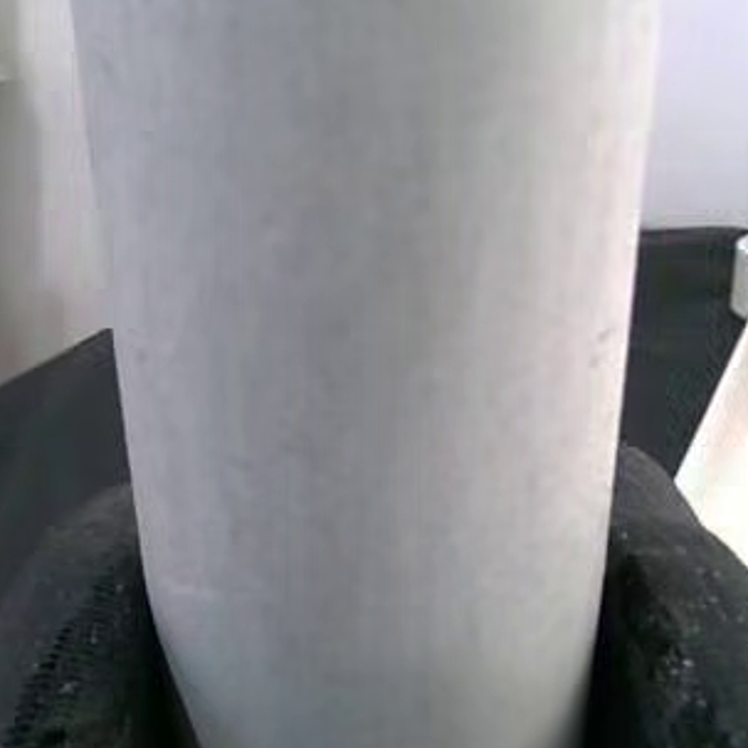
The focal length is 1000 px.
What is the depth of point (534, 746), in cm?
6.8
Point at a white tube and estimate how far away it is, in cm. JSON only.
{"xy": [366, 35], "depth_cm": 5.1}
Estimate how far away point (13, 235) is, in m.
1.014
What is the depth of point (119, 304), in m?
0.062
